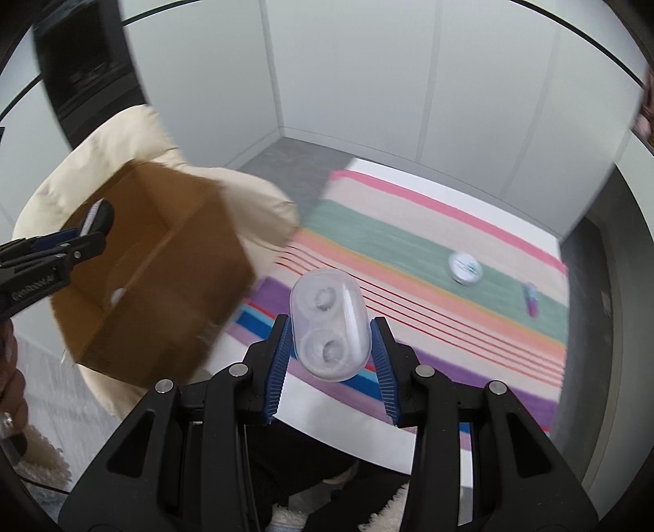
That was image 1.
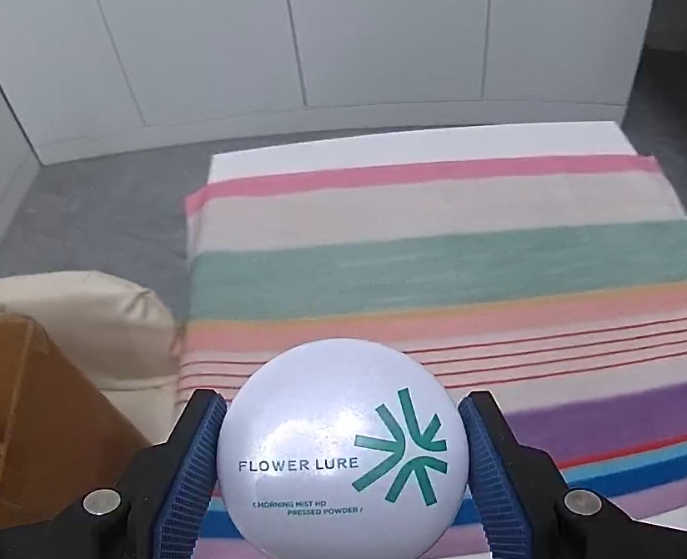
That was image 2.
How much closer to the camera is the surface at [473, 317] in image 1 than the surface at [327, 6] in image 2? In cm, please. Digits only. 73.1
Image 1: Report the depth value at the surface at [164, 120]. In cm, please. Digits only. 79.8
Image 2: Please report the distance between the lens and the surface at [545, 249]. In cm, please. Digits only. 48.9
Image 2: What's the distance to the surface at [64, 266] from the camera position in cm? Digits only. 115.5
